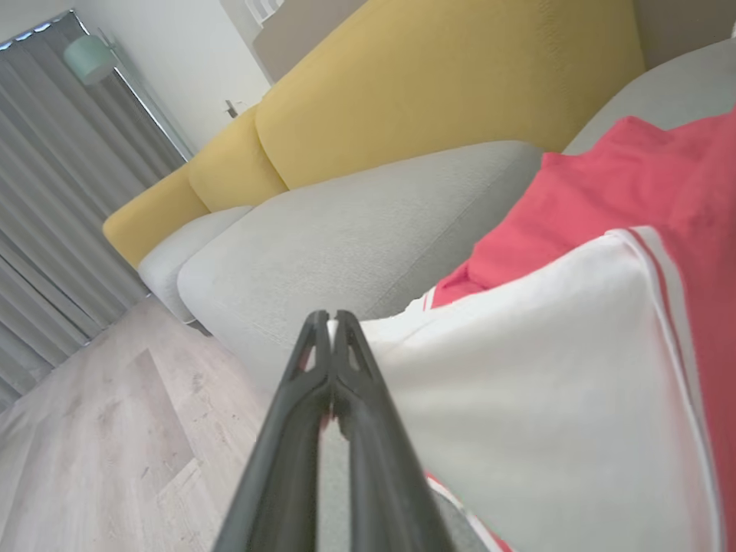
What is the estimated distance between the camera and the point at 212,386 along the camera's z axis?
3.906ft

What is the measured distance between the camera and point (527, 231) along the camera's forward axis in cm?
30.9

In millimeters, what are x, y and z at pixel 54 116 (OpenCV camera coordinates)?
(-2346, -1205, 2557)

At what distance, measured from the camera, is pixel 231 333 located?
29.46 inches

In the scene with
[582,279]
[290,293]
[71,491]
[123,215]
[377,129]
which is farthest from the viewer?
[123,215]

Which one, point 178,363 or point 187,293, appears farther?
point 178,363

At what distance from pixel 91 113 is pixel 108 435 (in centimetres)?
263.2

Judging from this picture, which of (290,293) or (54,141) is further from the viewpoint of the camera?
(54,141)

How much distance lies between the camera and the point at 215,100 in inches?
81.60

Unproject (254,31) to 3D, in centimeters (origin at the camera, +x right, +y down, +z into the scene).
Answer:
(-48.0, -103.6, 155.7)

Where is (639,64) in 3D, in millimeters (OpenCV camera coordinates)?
(506, -394, 741)

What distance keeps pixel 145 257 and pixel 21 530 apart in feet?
4.701

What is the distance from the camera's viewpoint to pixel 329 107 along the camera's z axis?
1.025 metres

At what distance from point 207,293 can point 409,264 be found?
590mm

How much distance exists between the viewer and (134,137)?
2894mm

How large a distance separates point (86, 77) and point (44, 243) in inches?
48.84

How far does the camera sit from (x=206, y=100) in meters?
2.137

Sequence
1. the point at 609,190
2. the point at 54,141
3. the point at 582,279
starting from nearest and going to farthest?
the point at 582,279
the point at 609,190
the point at 54,141

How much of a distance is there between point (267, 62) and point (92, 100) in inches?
82.79

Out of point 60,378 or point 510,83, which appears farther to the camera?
point 60,378

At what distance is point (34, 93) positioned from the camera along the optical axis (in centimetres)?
247.8

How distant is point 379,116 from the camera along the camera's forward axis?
36.35 inches

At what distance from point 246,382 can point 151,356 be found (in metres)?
0.932
